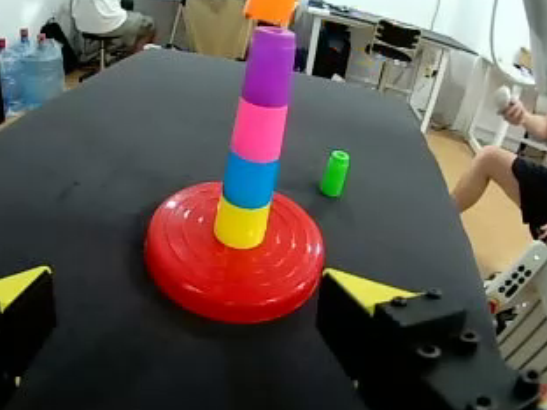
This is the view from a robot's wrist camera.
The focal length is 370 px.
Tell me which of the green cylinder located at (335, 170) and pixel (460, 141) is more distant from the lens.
pixel (460, 141)
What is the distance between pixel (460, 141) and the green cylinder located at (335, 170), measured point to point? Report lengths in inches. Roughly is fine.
~112 in
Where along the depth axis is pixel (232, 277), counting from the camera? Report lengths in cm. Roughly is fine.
~30 cm
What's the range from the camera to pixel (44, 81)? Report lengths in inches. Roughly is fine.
~67 in
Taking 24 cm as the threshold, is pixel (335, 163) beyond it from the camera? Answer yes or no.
yes
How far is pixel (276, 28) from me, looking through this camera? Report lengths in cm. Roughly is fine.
~23 cm
